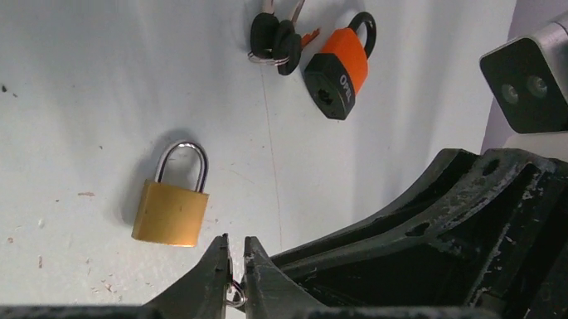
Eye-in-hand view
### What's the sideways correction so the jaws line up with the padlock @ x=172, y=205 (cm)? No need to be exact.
Left: 3 cm.

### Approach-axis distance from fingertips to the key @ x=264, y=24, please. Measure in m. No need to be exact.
Approximately 0.12 m.

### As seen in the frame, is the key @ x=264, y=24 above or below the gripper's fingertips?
Above.

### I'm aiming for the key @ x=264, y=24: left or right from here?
Right.

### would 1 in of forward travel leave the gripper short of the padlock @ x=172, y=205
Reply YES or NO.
YES.

